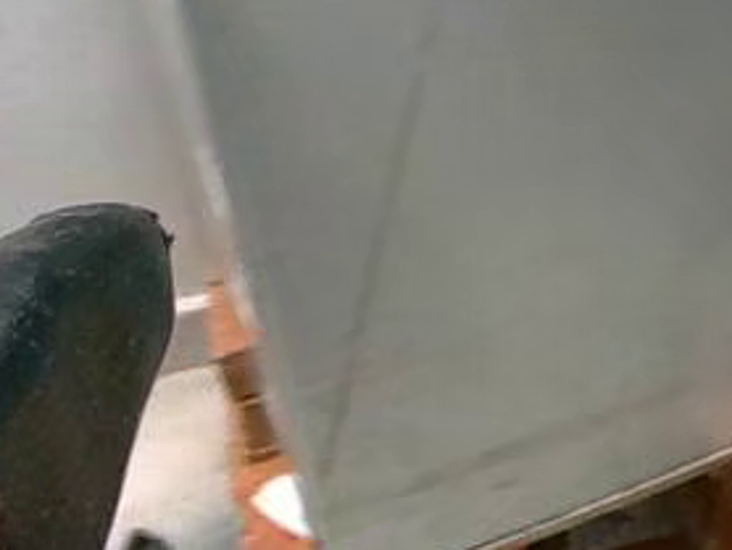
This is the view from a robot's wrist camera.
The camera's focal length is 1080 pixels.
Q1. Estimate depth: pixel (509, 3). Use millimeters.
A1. 460 mm

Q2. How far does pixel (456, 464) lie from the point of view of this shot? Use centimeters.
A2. 65.1 cm

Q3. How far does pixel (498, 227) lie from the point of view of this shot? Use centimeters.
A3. 54.0 cm

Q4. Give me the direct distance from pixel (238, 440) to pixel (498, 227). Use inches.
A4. 21.2 in

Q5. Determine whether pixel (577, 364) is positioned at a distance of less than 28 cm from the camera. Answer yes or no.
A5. no

